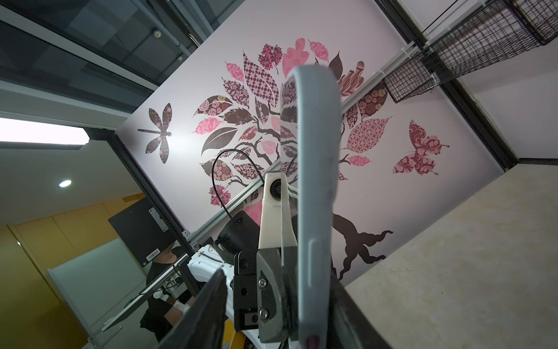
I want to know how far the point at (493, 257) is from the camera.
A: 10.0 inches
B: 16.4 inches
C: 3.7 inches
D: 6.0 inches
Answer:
B
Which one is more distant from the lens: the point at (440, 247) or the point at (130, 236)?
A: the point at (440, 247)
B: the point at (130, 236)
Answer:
B
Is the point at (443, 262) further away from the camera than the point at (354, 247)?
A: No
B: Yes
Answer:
A
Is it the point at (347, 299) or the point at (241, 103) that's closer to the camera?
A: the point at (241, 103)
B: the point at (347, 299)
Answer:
B
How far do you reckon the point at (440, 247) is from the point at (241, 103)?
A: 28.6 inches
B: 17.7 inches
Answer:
A
